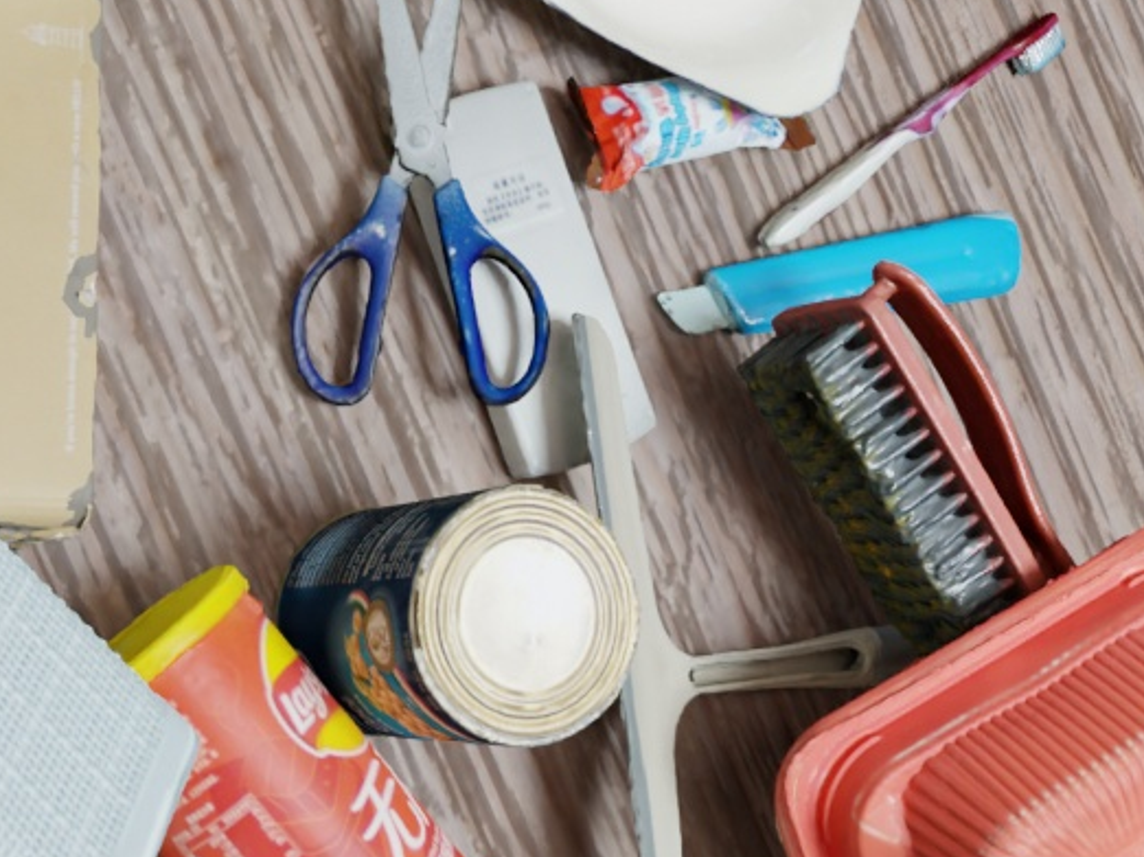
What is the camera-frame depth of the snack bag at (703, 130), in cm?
73.9
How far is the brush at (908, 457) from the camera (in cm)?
69.8
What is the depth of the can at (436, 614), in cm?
61.6
